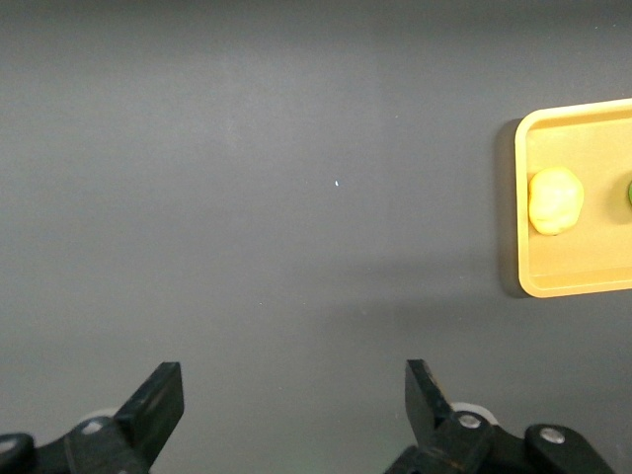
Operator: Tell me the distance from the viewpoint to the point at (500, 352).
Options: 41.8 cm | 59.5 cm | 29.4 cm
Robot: 59.5 cm
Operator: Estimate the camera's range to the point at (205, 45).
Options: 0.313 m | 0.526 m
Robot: 0.526 m
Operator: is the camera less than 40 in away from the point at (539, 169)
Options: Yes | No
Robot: Yes
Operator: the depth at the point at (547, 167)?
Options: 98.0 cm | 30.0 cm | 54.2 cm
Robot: 54.2 cm
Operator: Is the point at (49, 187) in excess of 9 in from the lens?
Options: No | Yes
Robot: Yes
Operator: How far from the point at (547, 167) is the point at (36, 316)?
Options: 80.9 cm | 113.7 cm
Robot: 80.9 cm
